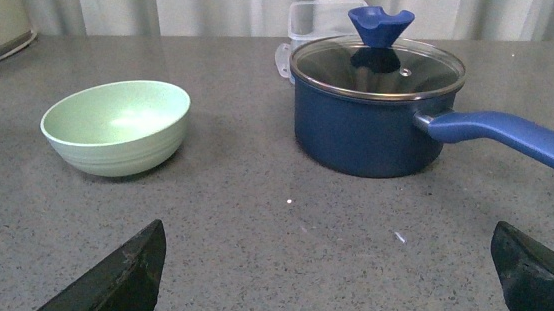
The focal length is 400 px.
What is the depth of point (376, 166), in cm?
37.4
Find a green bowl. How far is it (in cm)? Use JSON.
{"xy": [117, 129], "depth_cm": 43.4}
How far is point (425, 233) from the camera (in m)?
0.321
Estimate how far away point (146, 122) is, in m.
0.444
